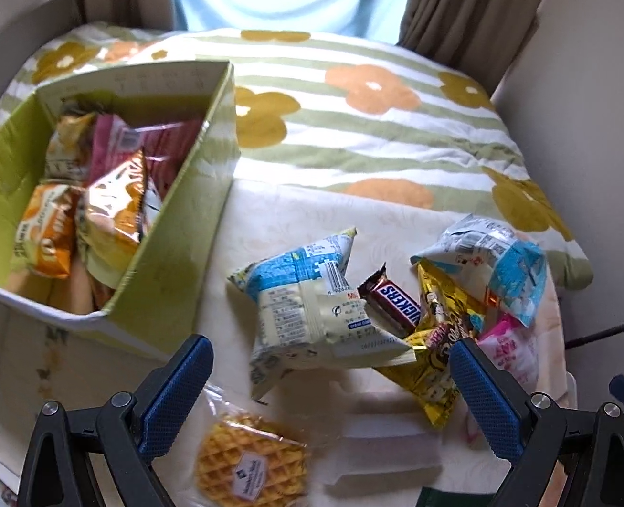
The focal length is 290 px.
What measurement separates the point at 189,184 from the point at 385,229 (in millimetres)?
205

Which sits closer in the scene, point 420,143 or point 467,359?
point 467,359

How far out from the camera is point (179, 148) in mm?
251

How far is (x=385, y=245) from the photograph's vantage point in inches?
11.61

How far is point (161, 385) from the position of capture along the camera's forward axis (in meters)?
0.077

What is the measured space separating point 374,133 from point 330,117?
0.116 m

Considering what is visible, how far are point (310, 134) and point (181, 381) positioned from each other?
66.5 cm

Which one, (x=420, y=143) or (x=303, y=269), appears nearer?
(x=303, y=269)

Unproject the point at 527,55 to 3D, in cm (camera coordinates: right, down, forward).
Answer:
(82.6, -79.5, 71.8)

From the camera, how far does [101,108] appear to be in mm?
253

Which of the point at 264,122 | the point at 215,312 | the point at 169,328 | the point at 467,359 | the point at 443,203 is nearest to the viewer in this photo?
the point at 467,359

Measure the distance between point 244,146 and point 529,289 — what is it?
23.78 inches

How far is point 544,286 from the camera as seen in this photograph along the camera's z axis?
0.678ft

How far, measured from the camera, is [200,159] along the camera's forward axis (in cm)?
18.0

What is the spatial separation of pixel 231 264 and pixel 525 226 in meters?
0.588

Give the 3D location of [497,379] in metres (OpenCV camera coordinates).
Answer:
(0.058, 0.040, 0.073)

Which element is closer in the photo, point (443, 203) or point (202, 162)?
point (202, 162)

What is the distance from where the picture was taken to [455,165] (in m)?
0.632

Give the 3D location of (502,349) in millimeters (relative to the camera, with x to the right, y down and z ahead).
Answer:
(148, 75, 186)

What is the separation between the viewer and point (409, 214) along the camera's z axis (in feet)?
1.048

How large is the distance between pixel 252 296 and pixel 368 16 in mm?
1353

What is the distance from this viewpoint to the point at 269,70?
29.49 inches

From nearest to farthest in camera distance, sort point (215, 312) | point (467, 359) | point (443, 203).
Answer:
point (467, 359)
point (215, 312)
point (443, 203)
